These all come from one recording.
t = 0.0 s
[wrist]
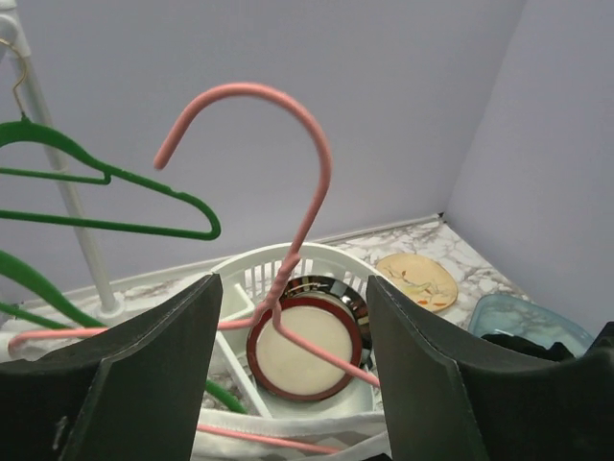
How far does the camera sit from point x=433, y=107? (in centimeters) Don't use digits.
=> Ninety-four centimetres
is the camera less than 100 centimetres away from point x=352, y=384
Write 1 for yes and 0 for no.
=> 1
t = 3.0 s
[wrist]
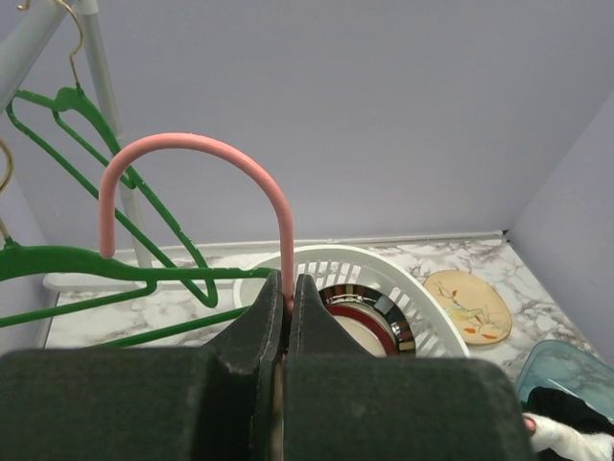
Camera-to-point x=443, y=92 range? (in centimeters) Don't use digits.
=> Seventy-three centimetres
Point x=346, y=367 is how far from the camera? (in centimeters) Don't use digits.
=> Three centimetres
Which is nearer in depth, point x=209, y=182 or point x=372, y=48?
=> Point x=372, y=48
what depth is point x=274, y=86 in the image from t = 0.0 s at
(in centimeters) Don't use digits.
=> Seventy-four centimetres
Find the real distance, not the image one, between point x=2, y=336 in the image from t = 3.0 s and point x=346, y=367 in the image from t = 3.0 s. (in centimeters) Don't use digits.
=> Seventy-five centimetres
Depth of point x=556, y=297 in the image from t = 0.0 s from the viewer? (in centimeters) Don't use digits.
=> Ninety-three centimetres
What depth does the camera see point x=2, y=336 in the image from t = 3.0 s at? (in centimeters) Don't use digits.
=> Fifty-nine centimetres
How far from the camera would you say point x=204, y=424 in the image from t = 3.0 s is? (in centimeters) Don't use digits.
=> Four centimetres
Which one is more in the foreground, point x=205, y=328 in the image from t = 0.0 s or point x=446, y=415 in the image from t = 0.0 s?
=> Point x=446, y=415 in the image from t = 0.0 s
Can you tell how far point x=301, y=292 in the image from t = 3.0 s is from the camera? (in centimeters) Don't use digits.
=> Twelve centimetres
